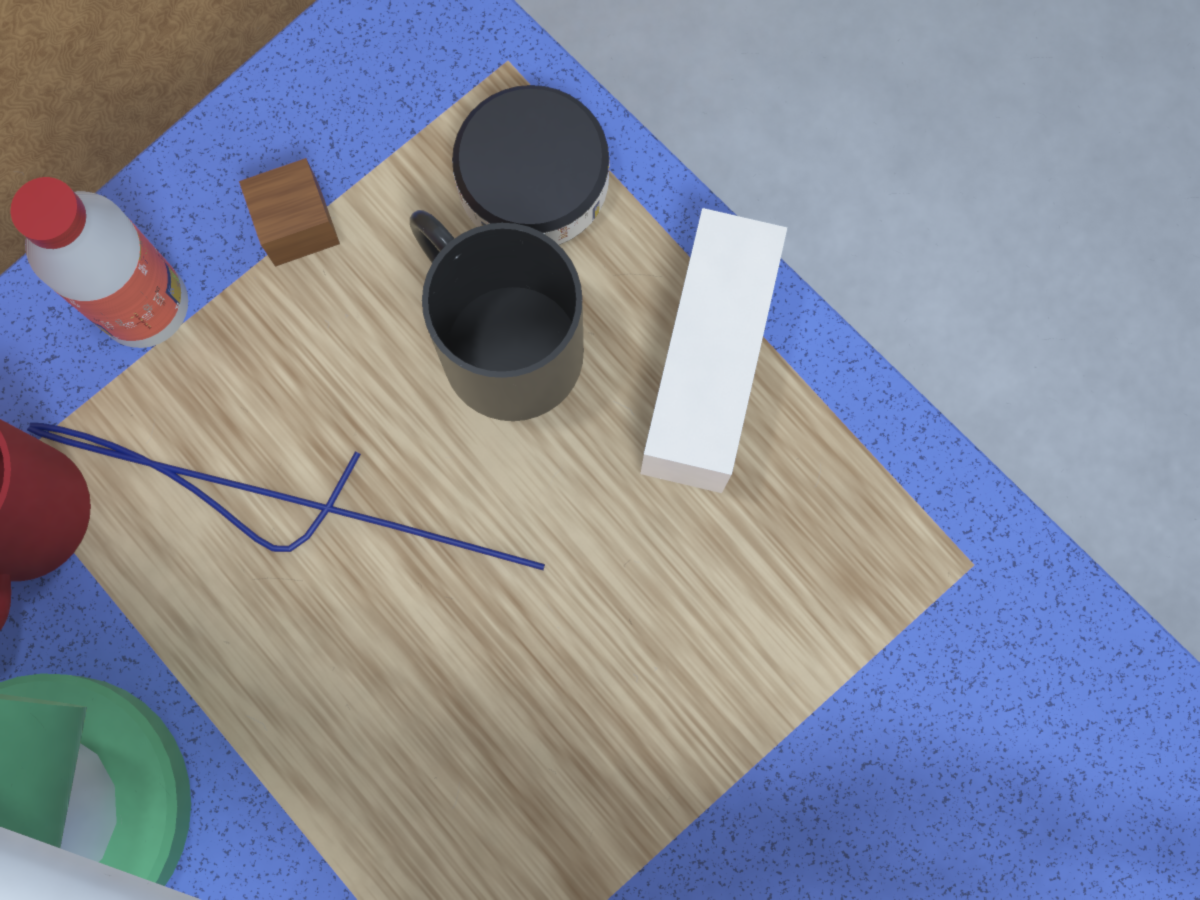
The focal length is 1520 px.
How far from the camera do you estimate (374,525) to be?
0.81m

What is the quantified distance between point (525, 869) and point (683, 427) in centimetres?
24.2

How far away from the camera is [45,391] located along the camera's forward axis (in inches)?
32.56

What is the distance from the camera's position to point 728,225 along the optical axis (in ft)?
2.57

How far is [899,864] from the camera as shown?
30.81 inches

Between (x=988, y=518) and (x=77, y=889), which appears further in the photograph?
(x=988, y=518)

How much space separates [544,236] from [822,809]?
0.33m

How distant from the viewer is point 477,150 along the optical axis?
0.82m

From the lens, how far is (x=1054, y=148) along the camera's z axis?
1.53m

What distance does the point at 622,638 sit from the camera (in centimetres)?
80.3

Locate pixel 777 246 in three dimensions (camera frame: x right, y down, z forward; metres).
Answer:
(0.092, -0.105, 0.782)

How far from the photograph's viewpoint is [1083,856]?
2.572 ft

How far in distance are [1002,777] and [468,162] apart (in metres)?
0.43

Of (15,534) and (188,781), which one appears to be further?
(188,781)

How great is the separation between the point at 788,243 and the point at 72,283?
91.3 cm

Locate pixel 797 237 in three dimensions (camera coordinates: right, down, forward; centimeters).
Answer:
(19.7, -21.2, 151.3)

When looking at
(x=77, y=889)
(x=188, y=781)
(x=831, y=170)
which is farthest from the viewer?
(x=831, y=170)
